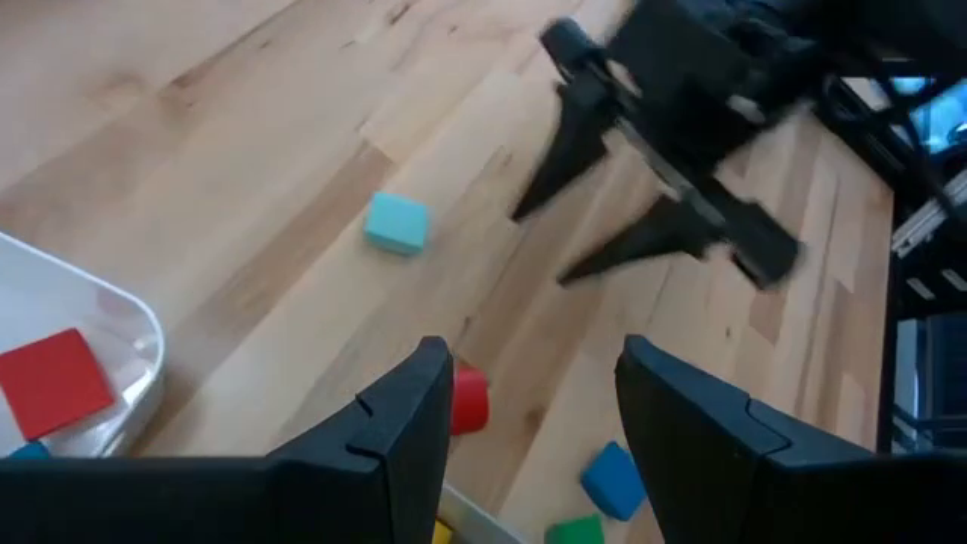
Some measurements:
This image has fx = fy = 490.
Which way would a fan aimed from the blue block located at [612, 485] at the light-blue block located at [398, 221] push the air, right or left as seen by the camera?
left

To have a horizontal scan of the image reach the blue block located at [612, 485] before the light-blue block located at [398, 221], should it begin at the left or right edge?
right

